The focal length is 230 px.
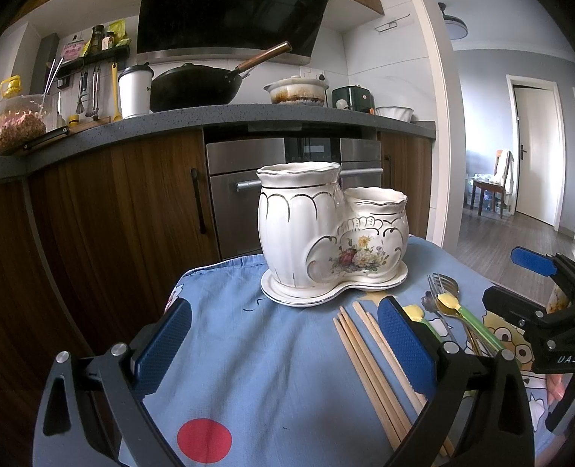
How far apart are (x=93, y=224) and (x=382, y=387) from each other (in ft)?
1.89

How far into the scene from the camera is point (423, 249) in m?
0.35

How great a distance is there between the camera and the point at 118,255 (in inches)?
16.84

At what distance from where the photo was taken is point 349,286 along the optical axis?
0.25 metres

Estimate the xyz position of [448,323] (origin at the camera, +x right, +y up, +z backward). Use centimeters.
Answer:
(17.5, -9.7, -19.2)

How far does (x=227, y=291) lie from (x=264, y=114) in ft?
1.35

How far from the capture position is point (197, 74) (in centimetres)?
51.7

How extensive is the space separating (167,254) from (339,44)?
62.39 inches

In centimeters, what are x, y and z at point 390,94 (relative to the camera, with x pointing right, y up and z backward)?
(57.4, 77.2, -102.7)

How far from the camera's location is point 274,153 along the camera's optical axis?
56.2 centimetres

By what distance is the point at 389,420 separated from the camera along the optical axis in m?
0.11

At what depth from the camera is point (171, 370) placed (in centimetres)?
15.9

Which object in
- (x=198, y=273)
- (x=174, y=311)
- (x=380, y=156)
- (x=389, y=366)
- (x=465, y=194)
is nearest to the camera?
(x=174, y=311)

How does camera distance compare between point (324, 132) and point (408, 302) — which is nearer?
point (408, 302)

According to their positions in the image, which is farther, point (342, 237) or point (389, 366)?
point (342, 237)

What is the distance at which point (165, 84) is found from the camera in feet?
1.65

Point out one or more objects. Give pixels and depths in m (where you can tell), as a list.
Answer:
- kitchen counter (210, 117): 0.434 m
- wok (194, 87): 0.549 m
- open doorway (534, 154)
- blue cartoon tablecloth (266, 370): 0.169 m
- white floral ceramic utensil holder (330, 234): 0.211 m

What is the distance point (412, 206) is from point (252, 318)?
3.119ft
